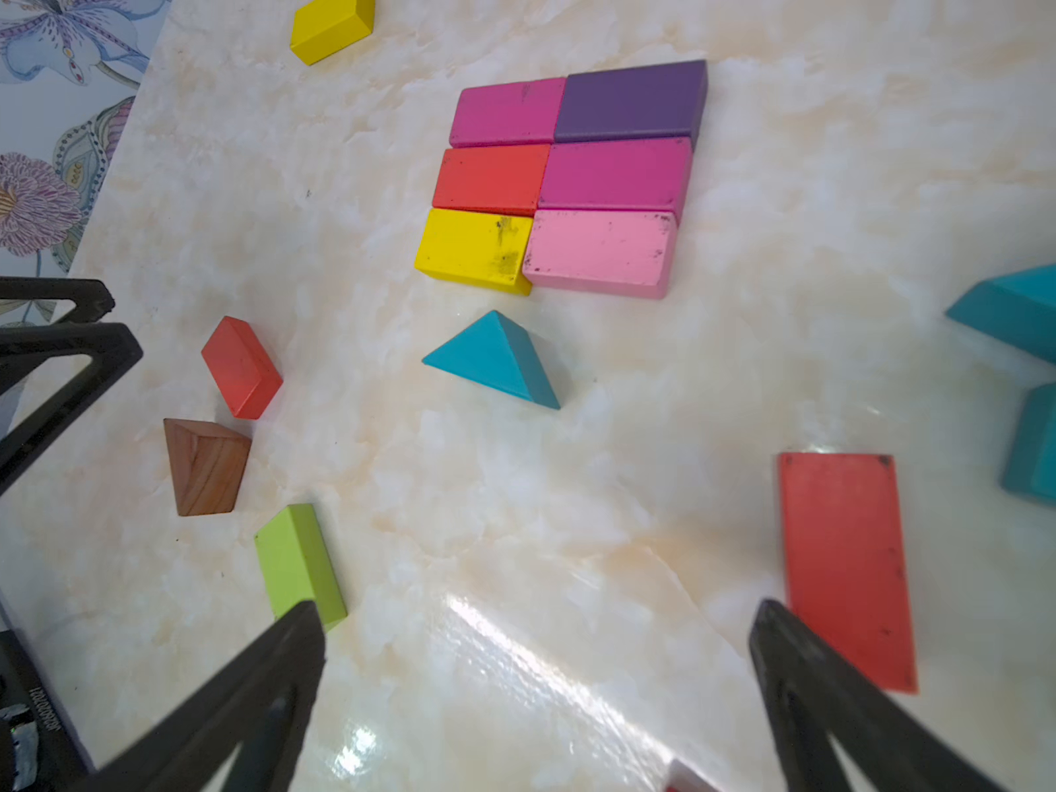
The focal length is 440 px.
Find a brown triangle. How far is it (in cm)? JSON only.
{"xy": [209, 449], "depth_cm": 25.2}
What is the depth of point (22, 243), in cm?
44.8
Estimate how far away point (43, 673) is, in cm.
32.6
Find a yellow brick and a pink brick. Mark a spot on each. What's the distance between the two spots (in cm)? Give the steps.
Yellow brick: at (473, 243), depth ≈ 20.8 cm
Pink brick: at (592, 251), depth ≈ 18.2 cm
Gap across the image ≈ 5.3 cm
Depth gap = 20.8 - 18.2 = 2.6 cm
Distance = sqrt(gap across the image^2 + depth gap^2) = sqrt(5.3^2 + 2.6^2) = 5.9 cm
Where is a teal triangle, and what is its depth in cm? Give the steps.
Location: (491, 356)
Opposite edges: (490, 386), (513, 322)
Size in the image = sqrt((513 - 490)^2 + (386 - 322)^2) = 68 px
True size ≈ 2.7 cm
Depth = focal length * true size / size in the image = 440 * 2.7 / 68 = 17.5 cm
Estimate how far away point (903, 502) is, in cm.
13.9
